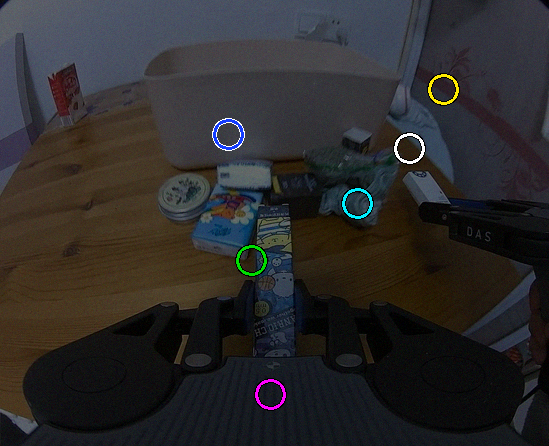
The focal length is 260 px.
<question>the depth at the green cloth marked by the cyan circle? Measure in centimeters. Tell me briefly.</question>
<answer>Its depth is about 21.0 centimeters.</answer>
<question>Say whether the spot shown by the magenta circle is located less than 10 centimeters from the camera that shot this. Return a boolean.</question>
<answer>True</answer>
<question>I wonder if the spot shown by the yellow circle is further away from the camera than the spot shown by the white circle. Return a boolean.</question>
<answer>True</answer>
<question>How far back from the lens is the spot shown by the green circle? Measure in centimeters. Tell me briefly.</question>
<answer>That's 21.3 centimeters.</answer>
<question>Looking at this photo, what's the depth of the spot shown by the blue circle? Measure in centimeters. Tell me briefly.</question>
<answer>Depth: 24.7 centimeters.</answer>
